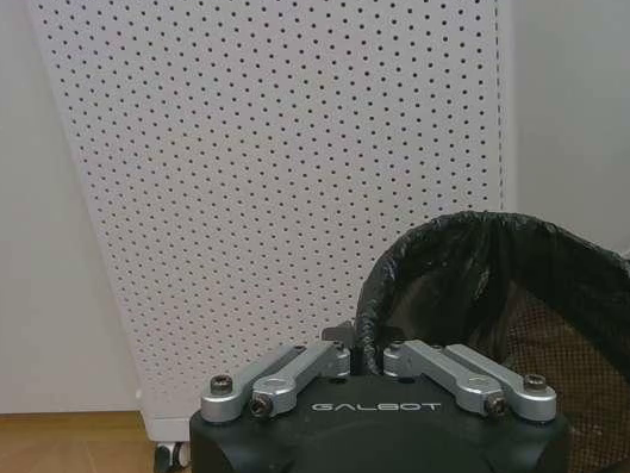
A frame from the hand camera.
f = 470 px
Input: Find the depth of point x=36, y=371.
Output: 0.786 m.
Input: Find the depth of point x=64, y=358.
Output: 0.765 m.
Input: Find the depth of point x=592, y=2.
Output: 0.894 m.
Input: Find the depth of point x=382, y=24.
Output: 0.485 m.
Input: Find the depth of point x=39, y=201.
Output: 0.675 m.
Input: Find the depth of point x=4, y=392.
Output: 0.814 m.
